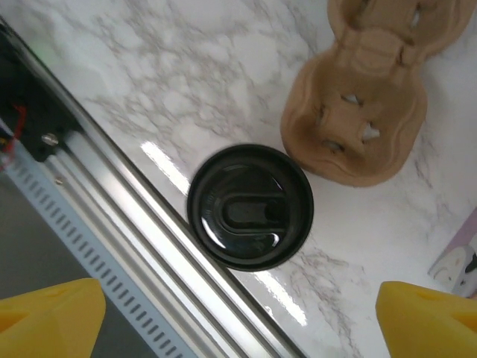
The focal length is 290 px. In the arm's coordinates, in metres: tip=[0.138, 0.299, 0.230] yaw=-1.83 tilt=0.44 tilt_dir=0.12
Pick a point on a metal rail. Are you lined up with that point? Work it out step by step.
Metal rail: at (89, 201)
Going straight down, the gripper lands at: (266, 234)
Gap right in the image: about -0.222 m
Gap up in the image: about 0.004 m
Image right, in the arm's axes = (cos(yaw), sin(yaw)) = (cos(-1.83), sin(-1.83)) = (-0.256, -0.967)
Image up, in the arm's axes = (-sin(yaw), cos(yaw)) = (0.967, -0.256)
Move = gap right * image right + gap up * image up = -0.222 * (-0.256, -0.967) + 0.004 * (0.967, -0.256) = (0.061, 0.214) m
New position = tip + move = (0.138, 0.299) + (0.061, 0.214) = (0.199, 0.513) m
Length of the move = sqrt(0.061^2 + 0.214^2) = 0.223 m
Lined up (within 0.02 m)? 0.223 >= 0.02, so no
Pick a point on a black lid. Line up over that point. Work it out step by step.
Black lid: at (223, 187)
Going straight down, the gripper lands at: (266, 234)
Gap right in the image: about -0.029 m
Gap up in the image: about 0.030 m
Image right, in the arm's axes = (cos(yaw), sin(yaw)) = (cos(-1.83), sin(-1.83)) = (-0.256, -0.967)
Image up, in the arm's axes = (-sin(yaw), cos(yaw)) = (0.967, -0.256)
Move = gap right * image right + gap up * image up = -0.029 * (-0.256, -0.967) + 0.030 * (0.967, -0.256) = (0.036, 0.020) m
New position = tip + move = (0.138, 0.299) + (0.036, 0.020) = (0.174, 0.319) m
Length of the move = sqrt(0.036^2 + 0.020^2) = 0.041 m
Already lined up (within 0.02 m)? 0.041 >= 0.02, so no
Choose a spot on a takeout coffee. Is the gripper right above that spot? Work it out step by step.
Takeout coffee: at (250, 207)
Going straight down, the gripper lands at: (266, 234)
Gap right in the image: about -0.012 m
Gap up in the image: about 0.017 m
Image right, in the arm's axes = (cos(yaw), sin(yaw)) = (cos(-1.83), sin(-1.83)) = (-0.256, -0.967)
Image up, in the arm's axes = (-sin(yaw), cos(yaw)) = (0.967, -0.256)
Move = gap right * image right + gap up * image up = -0.012 * (-0.256, -0.967) + 0.017 * (0.967, -0.256) = (0.020, 0.007) m
New position = tip + move = (0.138, 0.299) + (0.020, 0.007) = (0.158, 0.306) m
Length of the move = sqrt(0.020^2 + 0.007^2) = 0.021 m
Lined up (within 0.02 m)? 0.021 >= 0.02, so no
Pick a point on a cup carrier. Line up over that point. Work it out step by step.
Cup carrier: at (358, 105)
Going straight down, the gripper lands at: (266, 234)
Gap right in the image: about 0.075 m
Gap up in the image: about 0.102 m
Image right, in the arm's axes = (cos(yaw), sin(yaw)) = (cos(-1.83), sin(-1.83)) = (-0.256, -0.967)
Image up, in the arm's axes = (-sin(yaw), cos(yaw)) = (0.967, -0.256)
Move = gap right * image right + gap up * image up = 0.075 * (-0.256, -0.967) + 0.102 * (0.967, -0.256) = (0.079, -0.099) m
New position = tip + move = (0.138, 0.299) + (0.079, -0.099) = (0.217, 0.200) m
Length of the move = sqrt(0.079^2 + (-0.099)^2) = 0.127 m
Already lined up (within 0.02 m)? 0.127 >= 0.02, so no
